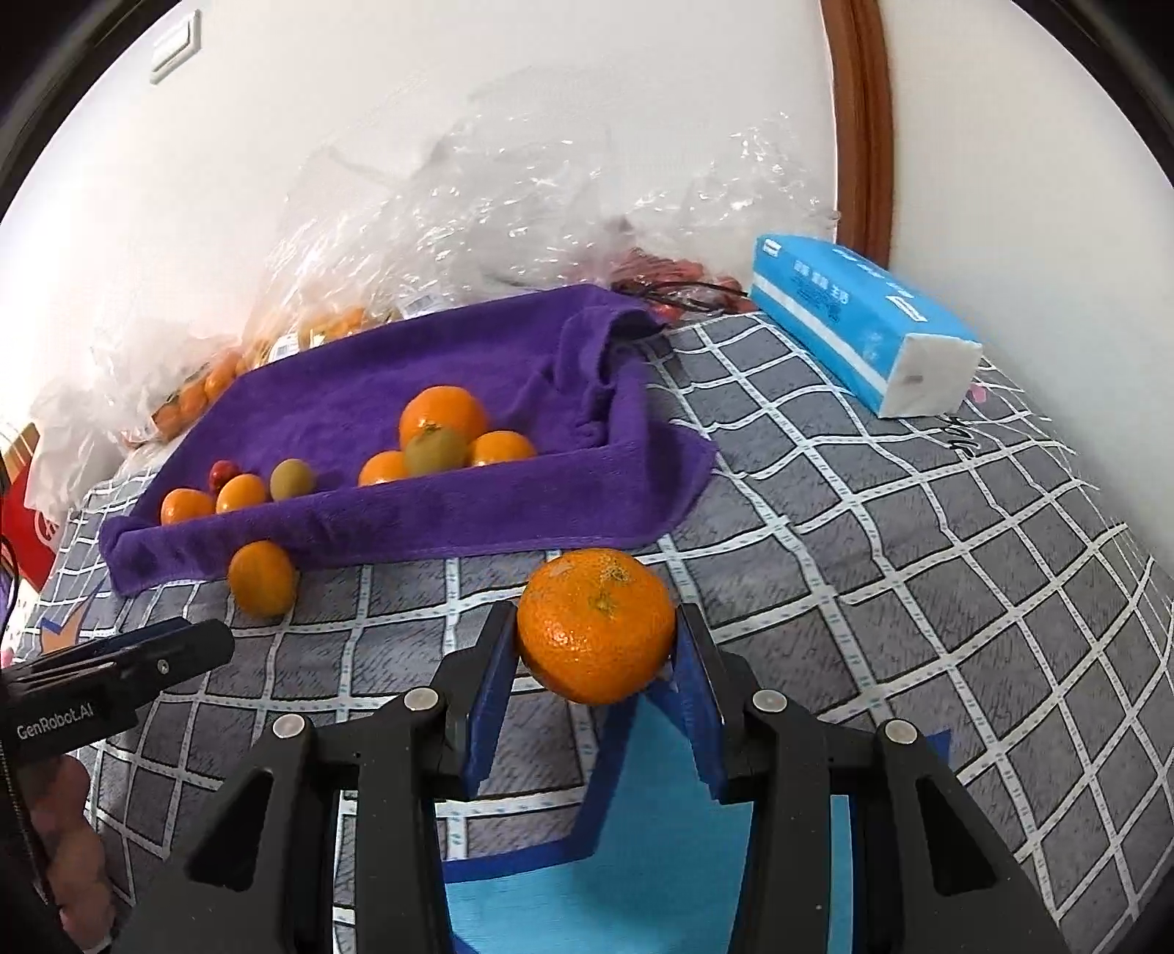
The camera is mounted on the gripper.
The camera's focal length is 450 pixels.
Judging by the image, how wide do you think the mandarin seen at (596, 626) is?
The mandarin seen at (596, 626) measures 39 millimeters across.
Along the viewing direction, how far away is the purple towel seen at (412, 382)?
The distance from the camera to the purple towel seen at (412, 382) comes out to 290 millimeters.
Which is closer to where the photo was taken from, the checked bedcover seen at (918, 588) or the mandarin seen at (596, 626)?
Comparing the checked bedcover seen at (918, 588) with the mandarin seen at (596, 626), the nearer to the camera is the mandarin.
